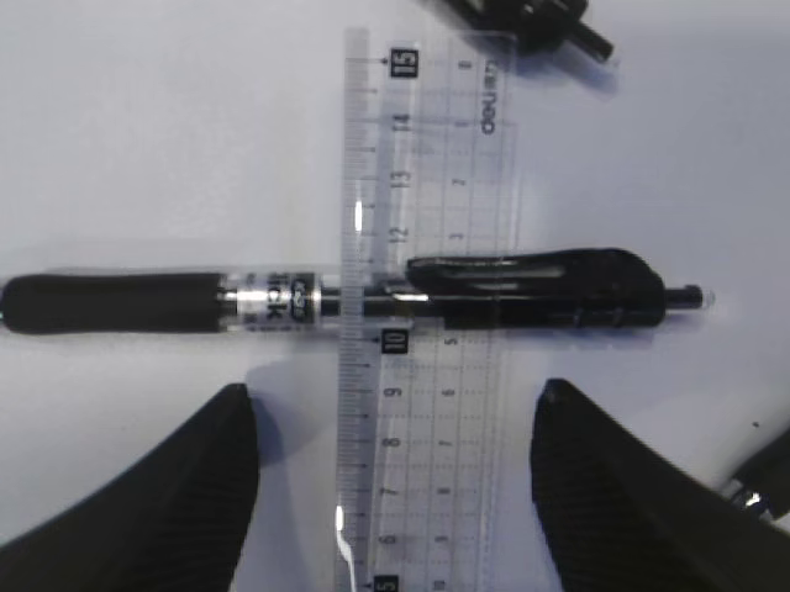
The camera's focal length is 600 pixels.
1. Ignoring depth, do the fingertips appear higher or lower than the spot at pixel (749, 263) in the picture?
lower
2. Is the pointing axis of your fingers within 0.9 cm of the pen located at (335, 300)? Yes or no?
no
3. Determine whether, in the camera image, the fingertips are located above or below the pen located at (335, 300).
below
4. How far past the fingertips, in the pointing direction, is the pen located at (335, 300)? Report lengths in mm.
6 mm
